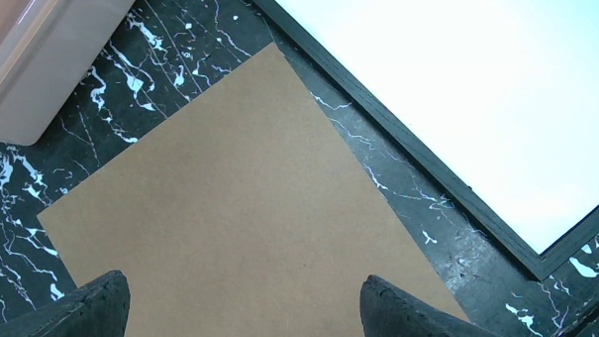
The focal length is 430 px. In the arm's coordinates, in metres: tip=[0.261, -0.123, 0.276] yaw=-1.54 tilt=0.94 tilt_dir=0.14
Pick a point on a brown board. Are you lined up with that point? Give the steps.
Brown board: pixel (238, 216)
Spot straight below the gripper: (289, 260)
Error right in the image ≈ -0.050 m
Error up in the image ≈ 0.043 m
Image right, in the arm's axes = (cos(yaw), sin(yaw)) = (cos(-1.54), sin(-1.54)) = (0.031, -1.000)
Image up, in the arm's axes = (-sin(yaw), cos(yaw)) = (1.000, 0.031)
Move = error right × image right + error up × image up = -0.050 × (0.031, -1.000) + 0.043 × (1.000, 0.031) = (0.041, 0.051) m
Goal = tip + move = (0.261, -0.123) + (0.041, 0.051) = (0.302, -0.072) m
Distance to move = √(0.041² + 0.051²) = 0.065 m
Lined up (within 0.02 m)? 0.065 ≥ 0.02, so no
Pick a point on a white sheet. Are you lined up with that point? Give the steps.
White sheet: pixel (521, 72)
Spot straight below the gripper: (289, 260)
Error right in the image ≈ 0.207 m
Error up in the image ≈ 0.166 m
Image right, in the arm's axes = (cos(yaw), sin(yaw)) = (cos(-1.54), sin(-1.54)) = (0.031, -1.000)
Image up, in the arm's axes = (-sin(yaw), cos(yaw)) = (1.000, 0.031)
Move = error right × image right + error up × image up = 0.207 × (0.031, -1.000) + 0.166 × (1.000, 0.031) = (0.172, -0.202) m
Goal = tip + move = (0.261, -0.123) + (0.172, -0.202) = (0.433, -0.325) m
Distance to move = √(0.172² + (-0.202)²) = 0.265 m
Lined up (within 0.02 m)? 0.265 ≥ 0.02, so no
